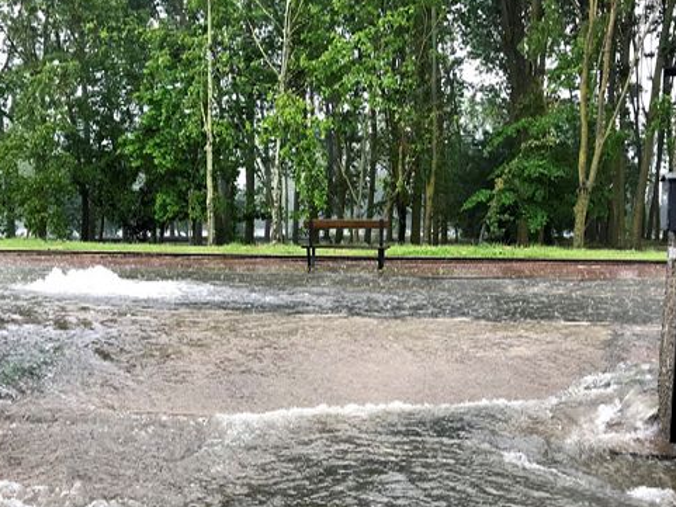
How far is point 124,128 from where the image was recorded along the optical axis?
3089 centimetres

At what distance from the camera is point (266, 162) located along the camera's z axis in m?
29.1

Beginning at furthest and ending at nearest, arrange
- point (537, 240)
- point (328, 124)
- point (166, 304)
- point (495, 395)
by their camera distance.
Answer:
point (537, 240) → point (328, 124) → point (166, 304) → point (495, 395)

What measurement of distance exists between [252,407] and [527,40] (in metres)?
21.9

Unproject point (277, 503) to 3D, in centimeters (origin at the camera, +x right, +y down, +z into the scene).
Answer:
(-31, 128, 368)

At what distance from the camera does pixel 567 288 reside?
12.8 meters

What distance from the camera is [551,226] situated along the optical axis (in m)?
31.2

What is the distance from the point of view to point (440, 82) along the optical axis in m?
31.1

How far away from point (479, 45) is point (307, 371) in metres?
30.8

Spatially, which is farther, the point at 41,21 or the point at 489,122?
the point at 489,122

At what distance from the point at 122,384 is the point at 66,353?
3.60 feet

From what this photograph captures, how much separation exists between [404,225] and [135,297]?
2081 cm

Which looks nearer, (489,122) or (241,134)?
(241,134)

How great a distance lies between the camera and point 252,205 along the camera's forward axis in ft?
100

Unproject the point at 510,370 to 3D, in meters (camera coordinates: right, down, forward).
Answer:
(1.56, 1.06, 6.63)

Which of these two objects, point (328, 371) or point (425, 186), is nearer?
point (328, 371)

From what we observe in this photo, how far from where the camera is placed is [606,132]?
23.3 metres

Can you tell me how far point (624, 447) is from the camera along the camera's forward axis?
4677mm

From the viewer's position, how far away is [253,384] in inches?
240

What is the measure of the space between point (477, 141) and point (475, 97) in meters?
2.20

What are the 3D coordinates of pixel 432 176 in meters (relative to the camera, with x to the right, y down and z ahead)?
(3.56, -2.93, 27.65)

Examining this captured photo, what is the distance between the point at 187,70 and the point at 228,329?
60.9 ft

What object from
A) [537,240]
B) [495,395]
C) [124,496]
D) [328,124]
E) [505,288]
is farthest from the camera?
[537,240]
